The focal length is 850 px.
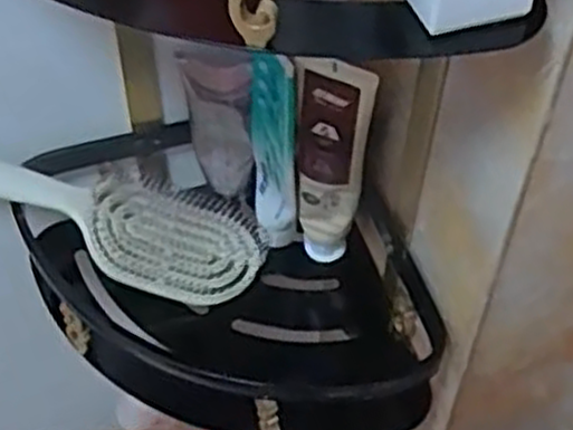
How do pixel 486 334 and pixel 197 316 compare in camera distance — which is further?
pixel 197 316

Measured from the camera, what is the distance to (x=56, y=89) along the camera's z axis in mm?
541

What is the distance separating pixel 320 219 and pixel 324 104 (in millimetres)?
107

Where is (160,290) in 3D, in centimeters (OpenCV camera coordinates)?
(-7.8, 4.6, 54.5)

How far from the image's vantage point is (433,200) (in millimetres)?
458

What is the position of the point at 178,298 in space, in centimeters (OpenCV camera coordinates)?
(-6.7, 5.1, 54.8)

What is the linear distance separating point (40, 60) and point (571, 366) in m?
0.383

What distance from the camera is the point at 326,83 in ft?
1.487

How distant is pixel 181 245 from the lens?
0.555 meters

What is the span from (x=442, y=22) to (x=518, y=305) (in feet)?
0.731

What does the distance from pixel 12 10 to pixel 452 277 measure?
0.278 meters

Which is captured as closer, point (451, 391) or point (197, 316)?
point (451, 391)

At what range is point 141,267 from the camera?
53.6cm

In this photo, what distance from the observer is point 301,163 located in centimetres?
50.4

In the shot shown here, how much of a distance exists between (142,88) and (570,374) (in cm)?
36.4

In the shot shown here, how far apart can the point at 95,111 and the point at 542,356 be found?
32.2cm

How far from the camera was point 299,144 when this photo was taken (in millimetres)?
494

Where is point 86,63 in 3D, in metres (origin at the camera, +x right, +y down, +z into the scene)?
(-0.121, -0.093, 0.519)

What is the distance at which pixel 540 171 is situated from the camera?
1.162 ft

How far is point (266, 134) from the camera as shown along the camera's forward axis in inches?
20.47
